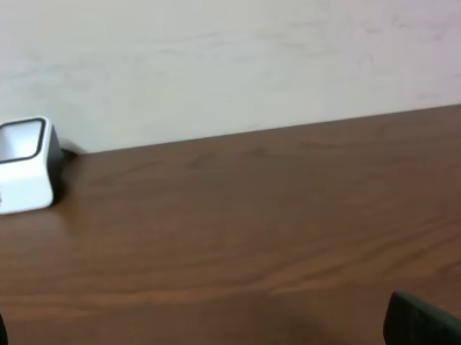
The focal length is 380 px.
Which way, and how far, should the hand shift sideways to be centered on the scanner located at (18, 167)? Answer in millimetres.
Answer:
left by 210 millimetres
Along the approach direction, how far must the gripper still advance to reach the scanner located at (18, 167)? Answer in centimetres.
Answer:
36 centimetres
